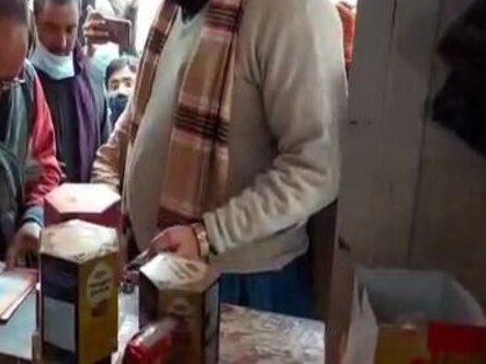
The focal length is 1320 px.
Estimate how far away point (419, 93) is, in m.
2.269
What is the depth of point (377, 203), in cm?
232.8
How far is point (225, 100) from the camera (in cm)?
276.4
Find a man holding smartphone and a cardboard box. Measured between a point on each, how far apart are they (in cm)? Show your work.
Man holding smartphone: at (228, 94), depth: about 276.2 cm
Cardboard box: at (83, 205), depth: about 253.3 cm
Offset across the image: about 37.2 cm
Depth offset = 276.2 - 253.3 = 22.9 cm
Straight-line distance = sqrt(offset across the image^2 + depth offset^2) = sqrt(37.2^2 + 22.9^2) = 43.7 cm
